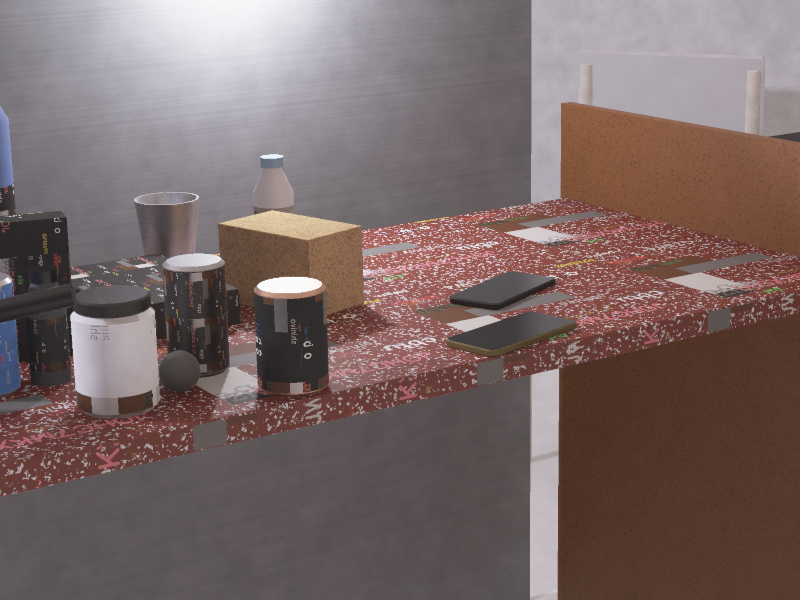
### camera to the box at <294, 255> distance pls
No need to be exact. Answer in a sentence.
That's 6 ft.

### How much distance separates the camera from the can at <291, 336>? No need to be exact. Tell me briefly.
About 5 ft from the camera.

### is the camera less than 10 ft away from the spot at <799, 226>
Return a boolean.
True

